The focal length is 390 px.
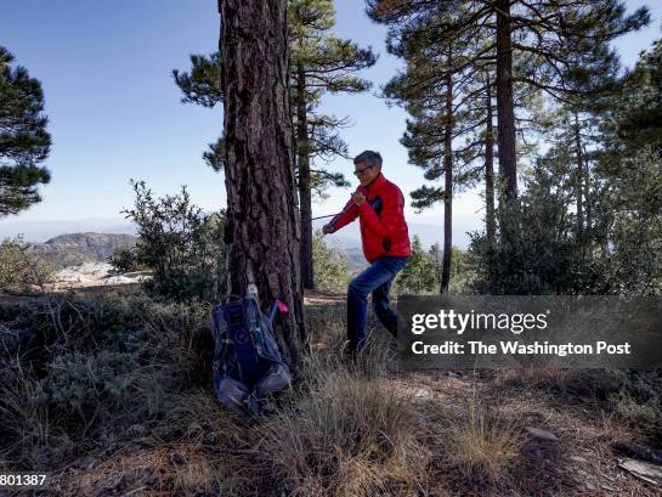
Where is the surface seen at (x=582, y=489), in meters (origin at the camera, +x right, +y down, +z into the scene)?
(1.22, 1.16, 1.89)

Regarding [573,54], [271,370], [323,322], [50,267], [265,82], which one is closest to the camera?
[271,370]

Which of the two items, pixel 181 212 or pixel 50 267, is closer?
pixel 181 212

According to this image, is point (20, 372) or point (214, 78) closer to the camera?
point (20, 372)

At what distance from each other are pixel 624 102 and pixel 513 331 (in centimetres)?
807

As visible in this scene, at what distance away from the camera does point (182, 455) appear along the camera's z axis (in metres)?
2.08

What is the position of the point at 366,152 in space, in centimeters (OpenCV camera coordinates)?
(31, -85, 347)

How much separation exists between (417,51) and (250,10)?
733 cm

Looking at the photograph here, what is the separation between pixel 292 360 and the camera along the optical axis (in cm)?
286

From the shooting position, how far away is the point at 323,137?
12343 millimetres

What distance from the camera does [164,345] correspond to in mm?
3044

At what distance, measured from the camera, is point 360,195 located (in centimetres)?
321

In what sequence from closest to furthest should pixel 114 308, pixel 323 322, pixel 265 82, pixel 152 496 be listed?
pixel 152 496 → pixel 265 82 → pixel 114 308 → pixel 323 322

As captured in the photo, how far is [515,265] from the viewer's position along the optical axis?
5267 mm

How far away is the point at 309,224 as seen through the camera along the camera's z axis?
40.6 ft

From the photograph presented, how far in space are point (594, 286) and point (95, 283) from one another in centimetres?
965

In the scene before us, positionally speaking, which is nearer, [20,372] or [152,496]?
[152,496]

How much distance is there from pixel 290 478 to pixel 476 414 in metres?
1.22

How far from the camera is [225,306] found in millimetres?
2489

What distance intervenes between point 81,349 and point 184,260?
205cm

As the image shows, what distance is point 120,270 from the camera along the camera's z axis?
8.66 meters

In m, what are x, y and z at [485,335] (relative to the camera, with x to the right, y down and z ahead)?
(1.70, 0.97, 4.32)

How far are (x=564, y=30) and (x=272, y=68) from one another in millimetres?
8226
